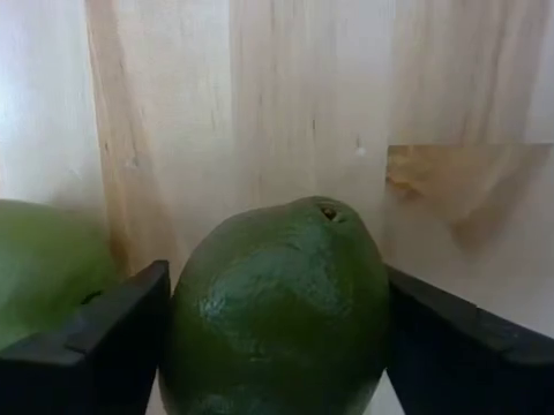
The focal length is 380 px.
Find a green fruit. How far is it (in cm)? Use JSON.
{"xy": [277, 349], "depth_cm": 7.6}
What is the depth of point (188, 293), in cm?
8.4
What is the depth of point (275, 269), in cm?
7.8
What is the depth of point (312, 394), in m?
0.076
